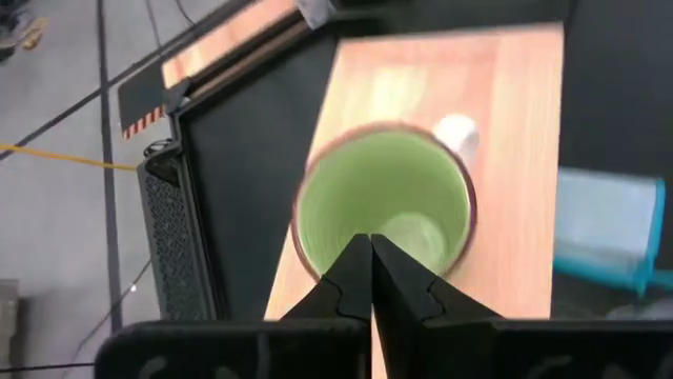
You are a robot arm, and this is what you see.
1. Lateral offset direction of the green mug relative to the TCP: left or right?
A. right B. left
A
2. How much approach distance remains between the fingertips and the green mug?
A. 24.6 cm B. 10.8 cm C. 37.2 cm D. 16.3 cm
B
